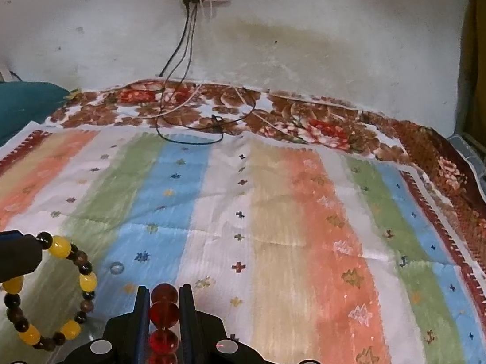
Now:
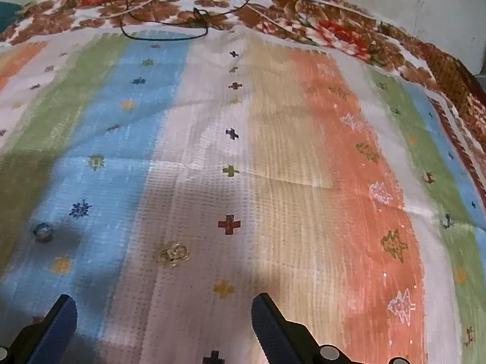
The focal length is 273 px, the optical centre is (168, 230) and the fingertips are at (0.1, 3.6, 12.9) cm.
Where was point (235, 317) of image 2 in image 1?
[244, 317]
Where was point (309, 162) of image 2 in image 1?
[291, 231]
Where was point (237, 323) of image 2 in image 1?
[245, 321]
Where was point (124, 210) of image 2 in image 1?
[172, 258]
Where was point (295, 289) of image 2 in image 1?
[280, 304]
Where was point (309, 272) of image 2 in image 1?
[289, 294]
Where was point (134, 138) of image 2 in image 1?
[176, 215]
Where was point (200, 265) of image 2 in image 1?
[221, 289]
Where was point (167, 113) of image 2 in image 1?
[197, 201]
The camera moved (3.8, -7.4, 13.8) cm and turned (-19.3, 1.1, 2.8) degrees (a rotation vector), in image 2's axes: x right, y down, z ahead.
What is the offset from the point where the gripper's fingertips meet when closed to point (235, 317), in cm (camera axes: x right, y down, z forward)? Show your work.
Match in image 1: (244, 317)
Lens distortion: small
With the camera's turn undone = (244, 317) rotated by (19.3, -1.1, -2.8) degrees = (237, 219)
Shift in y = 219 − 317 = -98 px
Pixels from centre = 219 − 230 = -11 px
Depth = (focal length × move down − pixels from centre × move ahead) / shift = (273 × (-7.4) − (-11) × 13.8) / (-98) = (-2020.2 − (-151.8)) / (-98) = -1868.4 / (-98) = 19.1 cm
Right of the camera ≈ 5.0 cm
Down from the camera ≈ 6.5 cm
From the fingertips = (right, down, depth) − fingertips = (5.0, 6.5, 19.1) − (0.1, 3.6, 12.9) = (4.9, 2.9, 6.2) cm
If I closed now, would that point be between the fingertips? no
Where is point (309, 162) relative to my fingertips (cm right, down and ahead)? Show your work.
Match in image 1: (291, 231)
Lens distortion: too large to triangulate
Depth ≈ 26.7 cm
Right of the camera ≈ 15.6 cm
Down from the camera ≈ -7.5 cm
From the fingertips = (right, down, depth) − fingertips = (15.6, -7.5, 26.7) − (0.1, 3.6, 12.9) = (15.5, -11.1, 13.8) cm
If I closed now, would that point be between the fingertips? no
